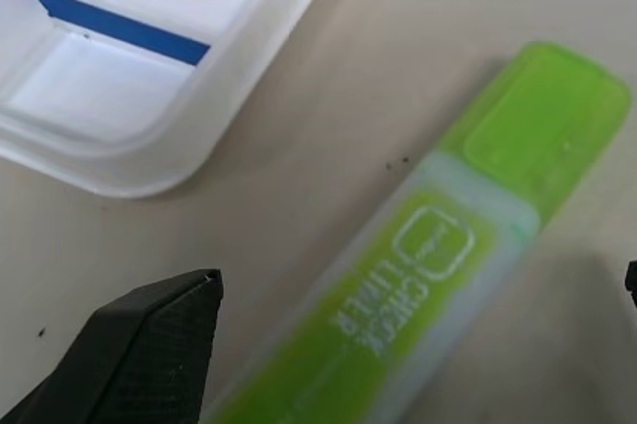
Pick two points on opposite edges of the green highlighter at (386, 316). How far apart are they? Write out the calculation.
Physical span ≈ 2.4 cm
Edges: (330, 274), (443, 359)
Span in the image = √((443 − 330)² + (359 − 274)²) = 141 px
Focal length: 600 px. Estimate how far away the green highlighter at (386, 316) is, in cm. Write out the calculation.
Distance = focal length × physical span ÷ span in the image = 600 × 2.4 ÷ 141 = 10.2 cm
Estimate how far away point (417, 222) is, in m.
0.10
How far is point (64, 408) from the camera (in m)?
0.06
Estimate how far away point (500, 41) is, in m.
0.14
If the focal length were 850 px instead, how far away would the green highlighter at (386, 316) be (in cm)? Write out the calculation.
Distance = focal length × physical span ÷ span in the image = 850 × 2.4 ÷ 141 = 14.5 cm
